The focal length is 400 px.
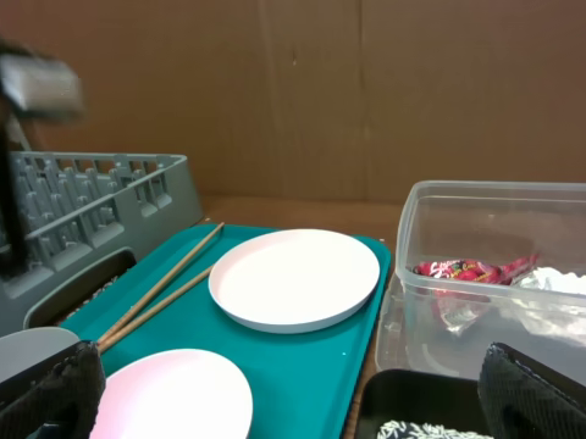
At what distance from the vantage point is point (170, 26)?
62.9 cm

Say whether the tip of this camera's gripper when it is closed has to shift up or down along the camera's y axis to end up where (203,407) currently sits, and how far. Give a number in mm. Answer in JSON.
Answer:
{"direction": "down", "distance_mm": 99}

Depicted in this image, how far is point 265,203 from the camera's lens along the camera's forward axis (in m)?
0.683

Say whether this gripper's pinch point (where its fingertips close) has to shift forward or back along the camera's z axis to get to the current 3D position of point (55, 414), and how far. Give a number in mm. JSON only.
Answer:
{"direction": "back", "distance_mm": 17}

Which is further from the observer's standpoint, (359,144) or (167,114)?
(167,114)

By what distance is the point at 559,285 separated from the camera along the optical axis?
0.355 m

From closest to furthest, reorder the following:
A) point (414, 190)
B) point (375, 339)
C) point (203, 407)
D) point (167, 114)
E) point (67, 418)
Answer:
point (67, 418) < point (203, 407) < point (375, 339) < point (414, 190) < point (167, 114)

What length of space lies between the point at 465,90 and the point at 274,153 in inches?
11.90

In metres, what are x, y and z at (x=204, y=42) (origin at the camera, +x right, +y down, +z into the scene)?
(-0.140, -0.281, 0.621)

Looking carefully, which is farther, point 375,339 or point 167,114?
point 167,114

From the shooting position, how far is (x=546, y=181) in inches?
21.10

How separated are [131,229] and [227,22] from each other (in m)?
0.340

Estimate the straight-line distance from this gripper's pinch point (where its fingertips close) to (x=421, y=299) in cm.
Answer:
19.6

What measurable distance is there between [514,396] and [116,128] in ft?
2.690

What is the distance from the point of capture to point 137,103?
72.2 cm

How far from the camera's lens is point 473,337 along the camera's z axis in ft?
0.884

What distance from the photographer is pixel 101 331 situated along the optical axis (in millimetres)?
406

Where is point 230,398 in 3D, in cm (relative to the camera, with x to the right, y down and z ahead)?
(-4.3, 12.3, 27.2)

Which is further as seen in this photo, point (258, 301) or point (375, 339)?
point (258, 301)

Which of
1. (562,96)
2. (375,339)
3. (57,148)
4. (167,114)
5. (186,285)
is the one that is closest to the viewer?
(375,339)

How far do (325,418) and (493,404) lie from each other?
0.226 metres

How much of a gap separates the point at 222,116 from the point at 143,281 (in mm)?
317

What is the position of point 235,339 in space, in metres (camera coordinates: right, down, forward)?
(-0.055, 0.114, 0.374)

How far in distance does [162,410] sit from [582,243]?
1.335 feet

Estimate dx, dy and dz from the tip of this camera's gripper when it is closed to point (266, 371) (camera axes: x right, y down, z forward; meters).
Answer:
(-0.021, 0.095, 0.241)

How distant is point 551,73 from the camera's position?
0.480 m

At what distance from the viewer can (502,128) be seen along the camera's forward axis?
0.526 metres
